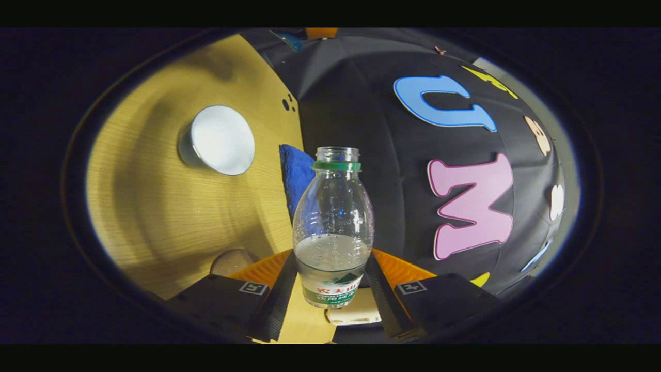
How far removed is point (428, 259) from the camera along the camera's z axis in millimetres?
460

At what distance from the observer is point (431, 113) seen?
45.7cm

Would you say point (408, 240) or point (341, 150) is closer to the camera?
point (341, 150)

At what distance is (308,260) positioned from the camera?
0.380ft

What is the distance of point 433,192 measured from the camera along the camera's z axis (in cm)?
46.6

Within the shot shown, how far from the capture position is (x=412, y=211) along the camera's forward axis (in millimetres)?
495

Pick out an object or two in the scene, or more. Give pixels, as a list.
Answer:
- round brown coaster (232, 261)
- teacup (220, 139)
- clear water bottle (332, 206)

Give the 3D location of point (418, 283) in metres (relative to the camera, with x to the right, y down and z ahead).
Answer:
(0.052, 0.052, 0.076)

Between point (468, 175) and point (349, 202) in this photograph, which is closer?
point (349, 202)

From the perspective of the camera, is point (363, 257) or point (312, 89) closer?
point (363, 257)

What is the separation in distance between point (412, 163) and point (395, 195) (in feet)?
0.452

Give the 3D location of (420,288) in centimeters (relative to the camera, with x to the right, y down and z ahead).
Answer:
(5.0, 5.3, 7.1)

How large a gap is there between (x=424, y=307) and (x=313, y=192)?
0.103 m

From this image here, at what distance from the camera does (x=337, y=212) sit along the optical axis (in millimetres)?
109

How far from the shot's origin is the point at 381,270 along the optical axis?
10.6 cm

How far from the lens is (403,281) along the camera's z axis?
8.8cm

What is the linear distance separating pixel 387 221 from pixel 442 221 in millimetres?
188

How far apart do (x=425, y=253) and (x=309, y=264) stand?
1.653 feet
